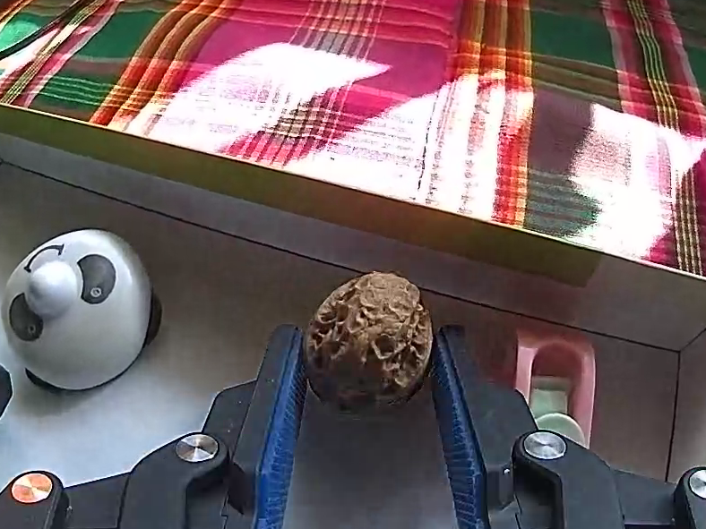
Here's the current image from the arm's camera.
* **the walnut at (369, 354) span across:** 2.6 cm.
